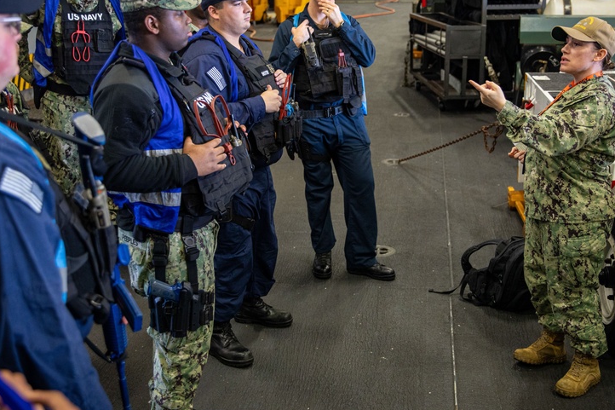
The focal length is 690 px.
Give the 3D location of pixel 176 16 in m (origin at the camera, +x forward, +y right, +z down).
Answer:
(2.55, -0.48, -0.70)

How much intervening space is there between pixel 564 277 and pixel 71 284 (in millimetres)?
2298

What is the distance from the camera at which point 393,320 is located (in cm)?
414

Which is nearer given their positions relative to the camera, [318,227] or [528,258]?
[528,258]

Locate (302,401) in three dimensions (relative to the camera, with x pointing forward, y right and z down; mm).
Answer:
(3373, -21, 952)

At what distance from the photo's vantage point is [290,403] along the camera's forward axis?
3363 mm

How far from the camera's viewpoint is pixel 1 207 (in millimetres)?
1435

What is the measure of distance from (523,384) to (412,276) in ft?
4.54

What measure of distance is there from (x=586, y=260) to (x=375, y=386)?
1.20m

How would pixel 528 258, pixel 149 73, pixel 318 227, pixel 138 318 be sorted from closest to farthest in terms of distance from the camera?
1. pixel 138 318
2. pixel 149 73
3. pixel 528 258
4. pixel 318 227

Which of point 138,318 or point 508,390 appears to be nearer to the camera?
point 138,318

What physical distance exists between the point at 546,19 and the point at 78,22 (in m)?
6.31

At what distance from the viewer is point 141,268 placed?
2.72 metres

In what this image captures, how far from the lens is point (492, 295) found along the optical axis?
13.8 feet

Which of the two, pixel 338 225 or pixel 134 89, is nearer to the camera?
pixel 134 89

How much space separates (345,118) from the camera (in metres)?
4.41

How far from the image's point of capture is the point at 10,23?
159 centimetres

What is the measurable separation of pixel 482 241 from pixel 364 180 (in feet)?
4.21

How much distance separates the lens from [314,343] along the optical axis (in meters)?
3.92

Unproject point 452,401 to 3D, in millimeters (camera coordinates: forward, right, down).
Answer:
(3324, 700, 943)

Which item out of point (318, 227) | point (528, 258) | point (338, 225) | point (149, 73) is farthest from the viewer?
point (338, 225)

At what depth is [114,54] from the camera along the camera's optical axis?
2567mm

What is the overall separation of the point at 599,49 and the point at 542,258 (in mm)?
1058
